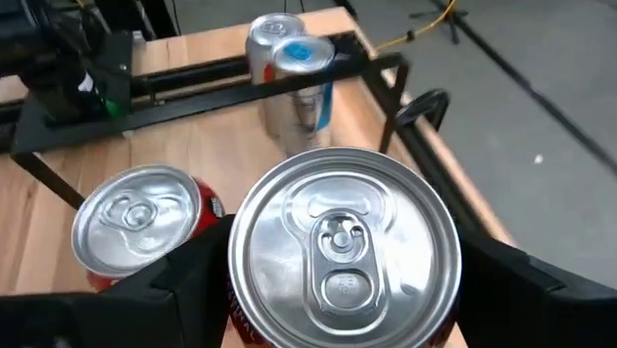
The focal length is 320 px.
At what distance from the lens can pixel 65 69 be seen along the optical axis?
0.333 metres

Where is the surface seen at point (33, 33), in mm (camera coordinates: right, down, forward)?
(-246, -126, 286)

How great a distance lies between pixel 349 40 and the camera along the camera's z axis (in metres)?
0.455

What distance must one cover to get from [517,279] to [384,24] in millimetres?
2221

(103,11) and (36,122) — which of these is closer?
(36,122)

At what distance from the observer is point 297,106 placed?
0.275 meters

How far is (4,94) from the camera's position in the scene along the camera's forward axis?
1.416ft

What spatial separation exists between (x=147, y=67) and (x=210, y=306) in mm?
481

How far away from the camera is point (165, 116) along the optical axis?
15.3 centimetres

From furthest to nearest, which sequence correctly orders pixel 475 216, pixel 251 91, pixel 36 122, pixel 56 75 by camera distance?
pixel 36 122 → pixel 56 75 → pixel 475 216 → pixel 251 91

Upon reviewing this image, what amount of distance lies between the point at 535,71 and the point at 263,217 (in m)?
2.147

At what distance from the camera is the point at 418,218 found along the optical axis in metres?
0.086

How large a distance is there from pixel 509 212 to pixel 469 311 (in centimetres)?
138.2

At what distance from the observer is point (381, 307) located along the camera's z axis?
2.94 inches

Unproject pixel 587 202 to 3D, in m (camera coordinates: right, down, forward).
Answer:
(1.125, 0.115, 1.252)

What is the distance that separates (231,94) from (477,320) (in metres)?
0.140

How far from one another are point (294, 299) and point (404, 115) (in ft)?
1.052

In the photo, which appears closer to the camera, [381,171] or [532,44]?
[381,171]

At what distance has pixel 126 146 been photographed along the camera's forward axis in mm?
381

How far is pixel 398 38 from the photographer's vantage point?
192.2 centimetres

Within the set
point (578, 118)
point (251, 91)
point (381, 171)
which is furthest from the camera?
point (578, 118)

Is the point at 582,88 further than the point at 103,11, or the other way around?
the point at 582,88

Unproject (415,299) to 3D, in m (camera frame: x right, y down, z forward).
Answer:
(0.026, 0.030, 0.075)
